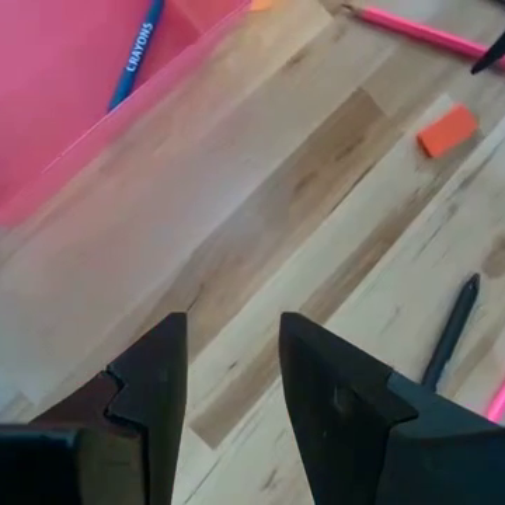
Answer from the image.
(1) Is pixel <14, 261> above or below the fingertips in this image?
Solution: Above.
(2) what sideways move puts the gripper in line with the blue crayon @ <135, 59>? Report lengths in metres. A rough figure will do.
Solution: 0.05 metres to the left.
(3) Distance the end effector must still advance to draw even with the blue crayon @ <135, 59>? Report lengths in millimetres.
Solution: 181 millimetres.
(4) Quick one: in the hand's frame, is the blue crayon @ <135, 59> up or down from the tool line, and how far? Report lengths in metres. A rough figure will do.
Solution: 0.07 metres up.
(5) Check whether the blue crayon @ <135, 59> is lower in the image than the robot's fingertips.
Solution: No.
